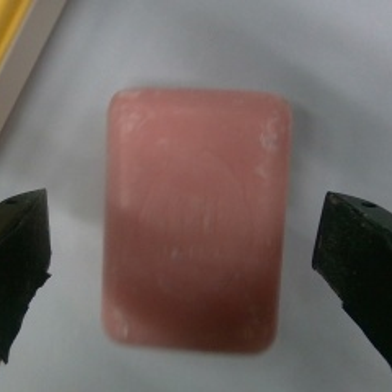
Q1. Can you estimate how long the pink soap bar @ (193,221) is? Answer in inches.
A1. about 2.9 inches

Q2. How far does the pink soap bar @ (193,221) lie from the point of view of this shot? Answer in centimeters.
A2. about 10.1 centimeters

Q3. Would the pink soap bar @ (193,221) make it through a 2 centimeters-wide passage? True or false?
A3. false

